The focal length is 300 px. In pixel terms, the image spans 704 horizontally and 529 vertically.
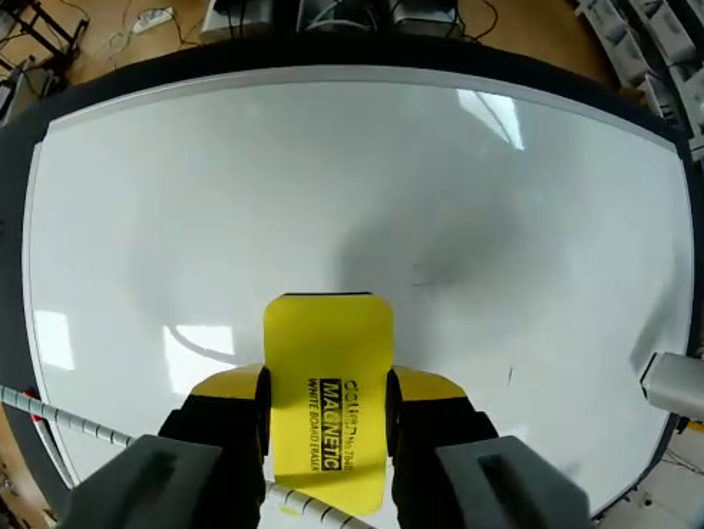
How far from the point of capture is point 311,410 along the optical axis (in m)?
0.099

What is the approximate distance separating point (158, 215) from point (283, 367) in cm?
15.7

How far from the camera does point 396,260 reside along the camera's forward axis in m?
0.196

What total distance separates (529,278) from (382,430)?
0.560 ft

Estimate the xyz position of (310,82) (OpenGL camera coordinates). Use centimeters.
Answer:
(-2.9, 13.3, -19.1)

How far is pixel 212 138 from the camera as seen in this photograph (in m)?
0.186

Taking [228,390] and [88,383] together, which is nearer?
[228,390]

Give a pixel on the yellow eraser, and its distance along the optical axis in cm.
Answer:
[329,334], 10.3 cm

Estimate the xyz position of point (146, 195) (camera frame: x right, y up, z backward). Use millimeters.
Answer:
(-151, 48, -182)

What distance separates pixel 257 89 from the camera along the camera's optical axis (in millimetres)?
188

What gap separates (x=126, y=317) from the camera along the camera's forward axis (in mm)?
180

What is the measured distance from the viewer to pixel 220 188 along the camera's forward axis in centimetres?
18.7

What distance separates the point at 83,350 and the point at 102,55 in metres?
1.715

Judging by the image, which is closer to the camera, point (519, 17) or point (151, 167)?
point (151, 167)

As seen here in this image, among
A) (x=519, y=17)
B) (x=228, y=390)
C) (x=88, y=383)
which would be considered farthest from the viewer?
(x=519, y=17)

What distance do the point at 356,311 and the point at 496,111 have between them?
0.681ft

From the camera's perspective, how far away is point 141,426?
0.180 metres

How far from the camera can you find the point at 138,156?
0.592 feet
